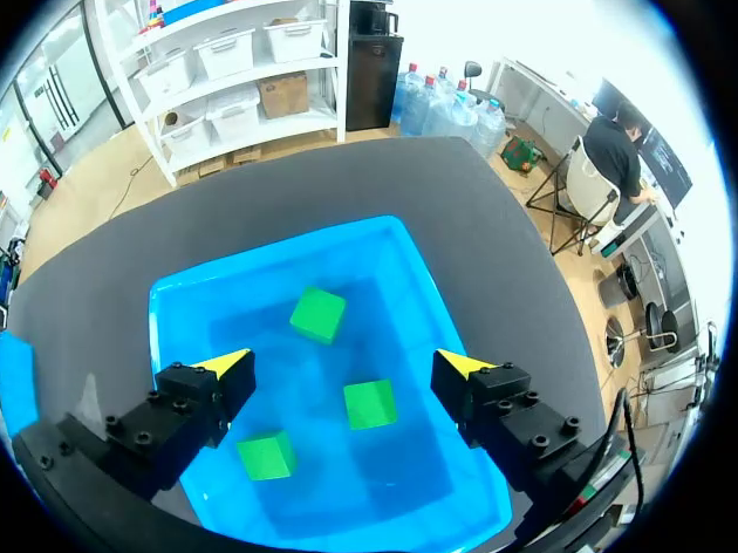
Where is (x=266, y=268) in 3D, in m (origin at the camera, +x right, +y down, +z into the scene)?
(-0.059, -0.004, 0.135)

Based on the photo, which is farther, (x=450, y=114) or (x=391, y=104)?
(x=391, y=104)

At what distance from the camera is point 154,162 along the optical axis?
117.5 cm

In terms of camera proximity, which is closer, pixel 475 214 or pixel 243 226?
pixel 243 226

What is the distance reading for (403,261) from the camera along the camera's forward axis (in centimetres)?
14.6

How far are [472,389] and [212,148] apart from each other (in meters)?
1.522

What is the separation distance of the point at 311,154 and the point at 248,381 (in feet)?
0.876

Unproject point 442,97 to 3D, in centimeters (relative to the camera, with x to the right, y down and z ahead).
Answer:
(41.9, -96.6, 105.2)

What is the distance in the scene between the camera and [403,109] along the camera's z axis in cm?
127.1

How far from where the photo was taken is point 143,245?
0.199 meters

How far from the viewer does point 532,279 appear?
231mm

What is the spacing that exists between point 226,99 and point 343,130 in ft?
2.366

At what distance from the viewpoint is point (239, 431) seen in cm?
14.3

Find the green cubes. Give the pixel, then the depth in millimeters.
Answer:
(369, 405), 136 millimeters

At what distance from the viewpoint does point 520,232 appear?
0.257 m

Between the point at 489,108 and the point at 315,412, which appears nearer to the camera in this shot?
the point at 315,412

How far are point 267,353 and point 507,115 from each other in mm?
2577

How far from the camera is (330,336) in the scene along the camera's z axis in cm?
15.3
